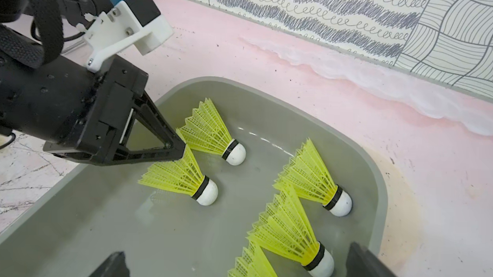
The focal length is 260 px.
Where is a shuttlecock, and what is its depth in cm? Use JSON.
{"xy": [204, 130], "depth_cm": 30.5}
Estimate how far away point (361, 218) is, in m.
0.261
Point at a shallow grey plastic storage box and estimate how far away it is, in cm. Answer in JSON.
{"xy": [99, 214], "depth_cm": 27.7}
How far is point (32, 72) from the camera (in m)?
0.162
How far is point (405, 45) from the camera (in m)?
0.464
